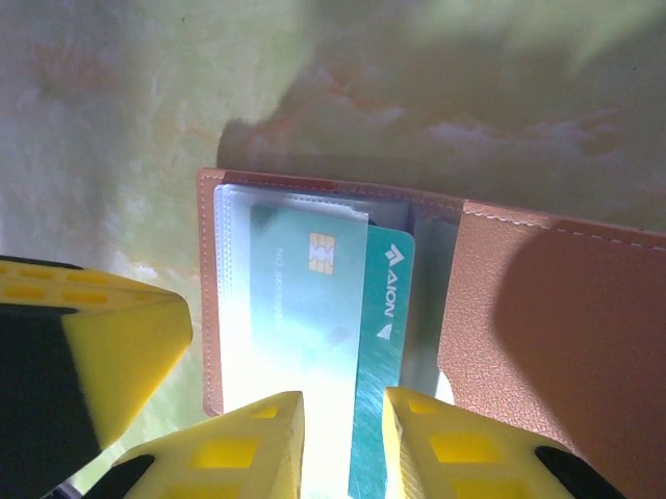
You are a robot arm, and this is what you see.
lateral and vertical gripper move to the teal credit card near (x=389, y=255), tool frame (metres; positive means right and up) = (0.012, 0.027)
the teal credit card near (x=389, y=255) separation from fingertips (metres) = 0.039
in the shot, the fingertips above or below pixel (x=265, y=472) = above
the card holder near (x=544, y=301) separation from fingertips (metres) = 0.052
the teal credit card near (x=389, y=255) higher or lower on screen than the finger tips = higher
